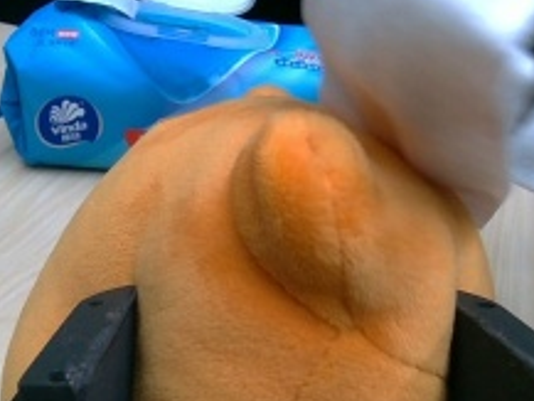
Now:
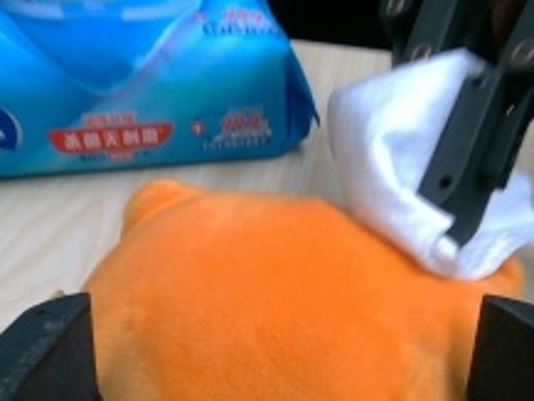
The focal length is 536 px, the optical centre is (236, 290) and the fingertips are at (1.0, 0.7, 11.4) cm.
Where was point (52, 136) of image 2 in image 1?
[128, 134]
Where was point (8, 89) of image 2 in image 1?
[100, 88]
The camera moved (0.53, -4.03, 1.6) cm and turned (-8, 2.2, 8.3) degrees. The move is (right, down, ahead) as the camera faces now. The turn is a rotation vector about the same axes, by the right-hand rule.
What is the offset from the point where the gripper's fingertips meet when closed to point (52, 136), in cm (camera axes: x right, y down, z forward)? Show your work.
In image 1: (128, 134)
Lens distortion: small
With the camera's turn undone = (128, 134) rotated by (8, -2.2, -8.3) degrees = (72, 67)
Shift in y = 67 - 136 = -69 px
Pixels from centre = 67 - 290 = -223 px
Depth = (focal length * move down - pixels from centre * move ahead) / shift = (536 * (-4.03) - (-223) * 1.6) / (-69) = (-2160.08 - (-356.8)) / (-69) = -1803.28 / (-69) = 26.1 cm
Right of the camera = (x - centre x) * depth / focal length = (52 - 236) * 26.1 / 536 = -9.0 cm
Down from the camera = (y - centre y) * depth / focal length = (136 - 290) * 26.1 / 536 = -7.5 cm
From the fingertips = (right, down, depth) - fingertips = (-9.0, -7.5, 26.1) - (1.0, 0.7, 11.4) = (-10.0, -8.2, 14.7) cm
If I closed now, would that point be between the fingertips? no
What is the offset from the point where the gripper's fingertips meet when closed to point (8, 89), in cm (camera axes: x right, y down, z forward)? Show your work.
In image 1: (100, 88)
Lens distortion: small
With the camera's turn undone = (100, 88) rotated by (8, -2.2, -8.3) degrees = (33, 20)
Shift in y = 20 - 89 = -69 px
Pixels from centre = 20 - 290 = -270 px
Depth = (focal length * move down - pixels from centre * move ahead) / shift = (536 * (-4.03) - (-270) * 1.6) / (-69) = (-2160.08 - (-432)) / (-69) = -1728.08 / (-69) = 25.0 cm
Right of the camera = (x - centre x) * depth / focal length = (8 - 236) * 25.0 / 536 = -10.6 cm
Down from the camera = (y - centre y) * depth / focal length = (89 - 290) * 25.0 / 536 = -9.4 cm
From the fingertips = (right, down, depth) - fingertips = (-10.6, -9.4, 25.0) - (1.0, 0.7, 11.4) = (-11.6, -10.1, 13.6) cm
If I closed now, would that point be between the fingertips? no
